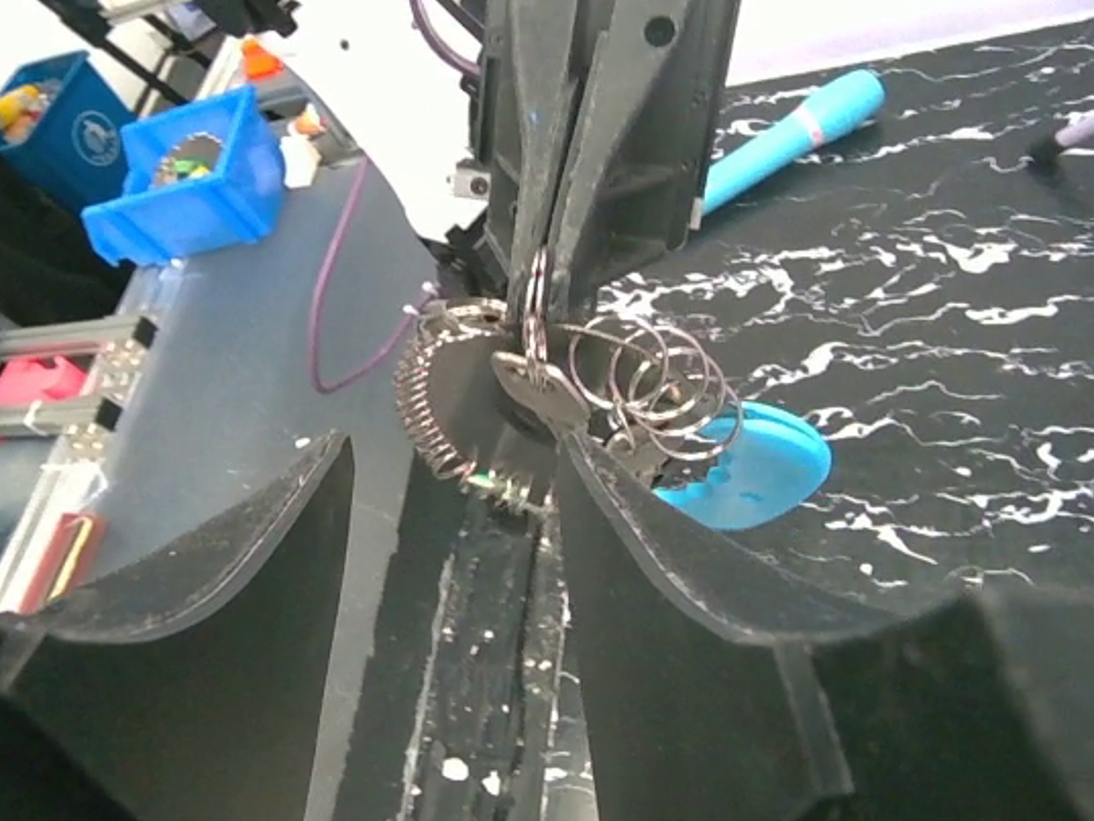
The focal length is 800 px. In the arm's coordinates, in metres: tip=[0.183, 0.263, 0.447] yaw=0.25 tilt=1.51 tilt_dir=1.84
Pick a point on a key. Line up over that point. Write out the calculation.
Key: pixel (551, 396)
Where the gripper would land: (733, 785)
Error right in the picture ~ 0.013 m, ignoring height (the point only appears left of the landing spot because of the viewpoint)
Error up in the picture ~ 0.024 m
Picture right, in the arm's axes = (cos(yaw), sin(yaw)) = (cos(0.25), sin(0.25)) = (0.969, 0.247)
Picture up, in the arm's axes = (-sin(yaw), cos(yaw)) = (-0.247, 0.969)
Move = error right * picture right + error up * picture up = 0.013 * (0.969, 0.247) + 0.024 * (-0.247, 0.969) = (0.007, 0.026) m
Goal = tip + move = (0.183, 0.263) + (0.007, 0.026) = (0.190, 0.289) m
Length of the move = sqrt(0.007**2 + 0.026**2) = 0.027 m
Lined up already (within 0.02 m)? 0.027 >= 0.02, so no
